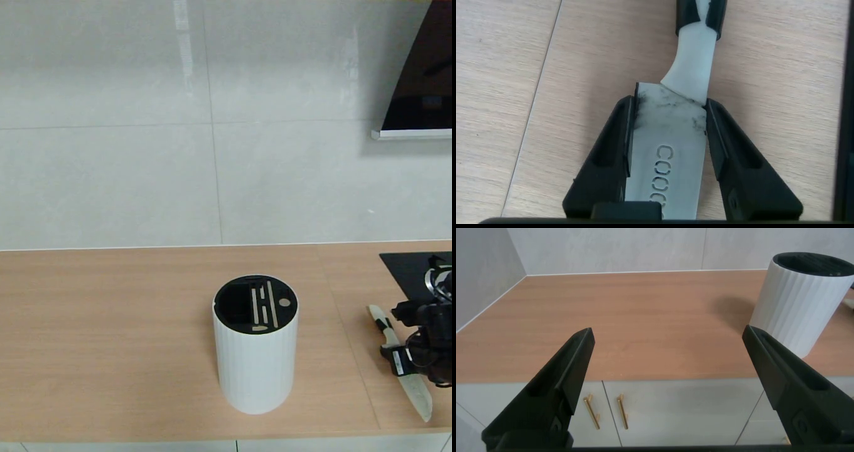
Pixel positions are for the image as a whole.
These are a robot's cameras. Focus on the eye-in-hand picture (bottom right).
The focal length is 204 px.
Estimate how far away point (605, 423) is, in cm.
61.1
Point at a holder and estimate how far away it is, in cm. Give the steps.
Position in the image: (798, 303)
Edge pixels: (767, 273), (832, 314)
Size in the image = √((832 - 767)² + (314 - 273)²) = 77 px
Real size ≈ 14.9 cm
Depth = focal length × real size / size in the image = 204 × 14.9 / 77 = 39.5 cm
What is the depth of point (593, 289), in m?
0.782
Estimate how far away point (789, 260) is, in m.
0.429
